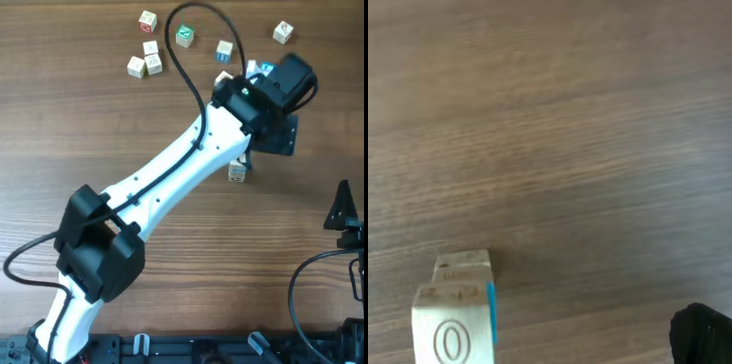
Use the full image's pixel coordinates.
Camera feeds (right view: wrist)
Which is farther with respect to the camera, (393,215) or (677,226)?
(677,226)

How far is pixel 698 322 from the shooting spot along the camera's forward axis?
0.093 m

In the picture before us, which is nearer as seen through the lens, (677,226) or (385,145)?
(385,145)

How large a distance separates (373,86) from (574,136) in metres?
0.124

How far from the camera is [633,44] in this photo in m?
0.244

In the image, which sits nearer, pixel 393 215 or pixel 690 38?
pixel 393 215

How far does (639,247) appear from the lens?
0.253m

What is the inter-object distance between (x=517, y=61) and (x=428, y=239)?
0.120 meters

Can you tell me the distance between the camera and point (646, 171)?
0.822ft

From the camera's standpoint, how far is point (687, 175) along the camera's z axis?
256 mm

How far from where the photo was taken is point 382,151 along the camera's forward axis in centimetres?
21.8

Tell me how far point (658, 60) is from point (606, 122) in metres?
0.050

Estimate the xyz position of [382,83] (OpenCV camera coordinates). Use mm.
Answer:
(-99, -58, 216)

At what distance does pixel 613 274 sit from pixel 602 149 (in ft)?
0.261

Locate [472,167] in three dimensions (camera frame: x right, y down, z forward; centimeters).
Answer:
(-4.7, -0.9, 22.9)

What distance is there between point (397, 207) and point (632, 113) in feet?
0.509

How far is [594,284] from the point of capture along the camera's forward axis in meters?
0.248

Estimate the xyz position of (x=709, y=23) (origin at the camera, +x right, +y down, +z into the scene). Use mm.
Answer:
(97, -98, 253)

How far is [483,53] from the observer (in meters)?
0.227

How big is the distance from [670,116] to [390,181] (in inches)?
6.96

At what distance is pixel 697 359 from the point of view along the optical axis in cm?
9.3
